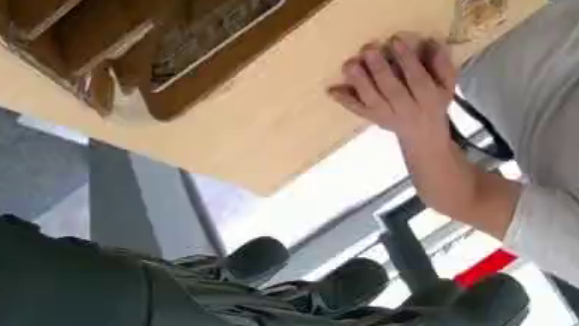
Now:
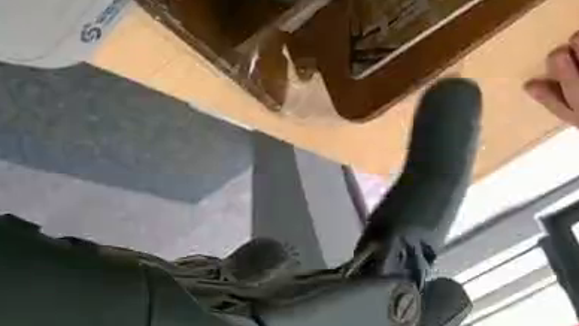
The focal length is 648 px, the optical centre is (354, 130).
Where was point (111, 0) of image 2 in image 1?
out of view
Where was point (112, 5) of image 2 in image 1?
out of view
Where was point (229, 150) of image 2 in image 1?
[63, 167]
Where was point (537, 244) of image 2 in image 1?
[379, 239]
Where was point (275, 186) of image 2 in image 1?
[114, 198]
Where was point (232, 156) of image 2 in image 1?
[66, 173]
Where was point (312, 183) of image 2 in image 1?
[149, 188]
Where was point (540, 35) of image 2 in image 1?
[335, 49]
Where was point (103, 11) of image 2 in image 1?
out of view
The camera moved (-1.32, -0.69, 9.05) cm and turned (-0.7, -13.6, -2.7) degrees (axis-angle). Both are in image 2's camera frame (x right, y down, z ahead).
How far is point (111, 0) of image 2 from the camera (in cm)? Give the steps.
In image 1: out of view, so can't triangulate
Estimated depth ≈ 26.4 cm
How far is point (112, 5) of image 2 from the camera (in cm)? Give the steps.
In image 1: out of view, so can't triangulate
Estimated depth ≈ 26.6 cm
